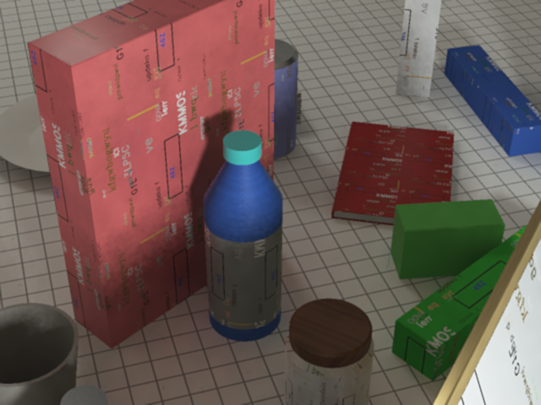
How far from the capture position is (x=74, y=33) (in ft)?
2.185

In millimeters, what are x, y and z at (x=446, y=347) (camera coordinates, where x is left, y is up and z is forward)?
(-145, -119, 754)

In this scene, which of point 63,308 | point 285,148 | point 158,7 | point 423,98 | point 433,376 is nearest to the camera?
point 158,7

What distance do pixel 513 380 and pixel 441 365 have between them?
0.216 metres

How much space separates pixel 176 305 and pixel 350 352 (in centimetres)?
23.2

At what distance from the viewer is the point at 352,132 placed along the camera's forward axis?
1.052 meters

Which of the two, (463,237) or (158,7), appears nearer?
(158,7)

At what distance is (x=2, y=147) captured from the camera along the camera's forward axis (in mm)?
1013

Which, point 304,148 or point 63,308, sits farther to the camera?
point 304,148

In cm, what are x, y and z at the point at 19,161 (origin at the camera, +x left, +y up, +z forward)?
(27.2, 4.4, 99.1)

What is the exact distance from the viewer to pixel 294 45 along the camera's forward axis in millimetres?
1244

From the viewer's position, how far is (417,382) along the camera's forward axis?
766 mm

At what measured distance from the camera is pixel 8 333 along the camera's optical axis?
72.7cm

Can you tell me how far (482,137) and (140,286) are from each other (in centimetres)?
47.6

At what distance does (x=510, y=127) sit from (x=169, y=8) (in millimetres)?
474

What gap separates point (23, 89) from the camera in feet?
3.767

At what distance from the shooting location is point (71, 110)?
653 mm
